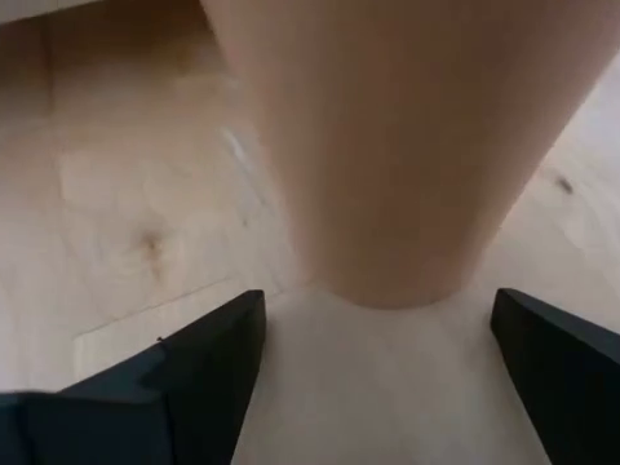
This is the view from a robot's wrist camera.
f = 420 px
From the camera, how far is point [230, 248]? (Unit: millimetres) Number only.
127

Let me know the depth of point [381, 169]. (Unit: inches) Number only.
2.6

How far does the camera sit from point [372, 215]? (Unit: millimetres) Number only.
77

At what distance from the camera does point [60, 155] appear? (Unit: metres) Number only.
0.157

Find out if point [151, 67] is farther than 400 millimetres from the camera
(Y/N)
N

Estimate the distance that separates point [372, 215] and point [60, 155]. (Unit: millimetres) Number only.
132

